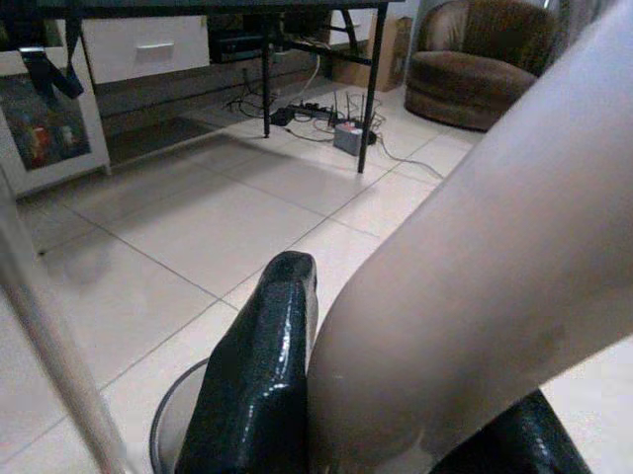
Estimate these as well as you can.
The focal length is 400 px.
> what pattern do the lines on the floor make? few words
a grid of square tiles
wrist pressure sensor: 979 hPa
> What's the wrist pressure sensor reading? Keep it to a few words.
979 hPa
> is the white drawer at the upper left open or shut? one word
Shut
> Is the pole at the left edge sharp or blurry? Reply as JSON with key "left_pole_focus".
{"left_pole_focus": "blurry"}
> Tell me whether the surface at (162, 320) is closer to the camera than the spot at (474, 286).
No
